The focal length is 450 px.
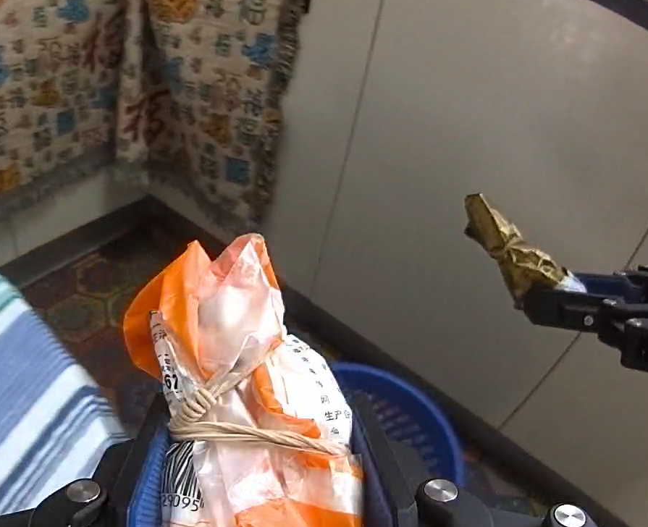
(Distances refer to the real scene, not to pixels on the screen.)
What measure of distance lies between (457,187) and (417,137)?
8.5cm

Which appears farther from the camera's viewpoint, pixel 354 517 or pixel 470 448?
pixel 470 448

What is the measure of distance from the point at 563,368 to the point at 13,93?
935 millimetres

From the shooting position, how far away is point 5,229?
0.675 metres

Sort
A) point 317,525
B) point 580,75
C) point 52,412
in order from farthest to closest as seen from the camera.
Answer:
point 580,75 → point 52,412 → point 317,525

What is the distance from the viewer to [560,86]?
0.433 meters

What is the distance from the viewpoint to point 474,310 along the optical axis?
62.9 cm

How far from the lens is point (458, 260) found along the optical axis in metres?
0.612

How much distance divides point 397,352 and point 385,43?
1.612 ft

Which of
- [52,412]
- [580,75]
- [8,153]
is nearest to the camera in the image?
[52,412]

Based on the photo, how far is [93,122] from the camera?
2.382 feet

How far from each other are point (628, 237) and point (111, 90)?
0.858 metres

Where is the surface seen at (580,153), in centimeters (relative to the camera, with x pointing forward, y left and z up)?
(45.2, -30.4, 13.0)

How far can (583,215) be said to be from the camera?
478 mm

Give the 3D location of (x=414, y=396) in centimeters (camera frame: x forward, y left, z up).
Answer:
(52.1, -11.3, -15.9)

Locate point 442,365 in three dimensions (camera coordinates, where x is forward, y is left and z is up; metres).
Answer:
(0.707, -0.199, -0.165)

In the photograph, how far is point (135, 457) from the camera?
7.8 centimetres

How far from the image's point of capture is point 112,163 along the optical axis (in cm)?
82.9

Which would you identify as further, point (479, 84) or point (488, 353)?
point (488, 353)

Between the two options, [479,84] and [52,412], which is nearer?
[52,412]

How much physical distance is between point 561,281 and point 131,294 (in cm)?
84.3

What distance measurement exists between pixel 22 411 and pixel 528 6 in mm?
587

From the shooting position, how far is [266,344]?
4.16 inches
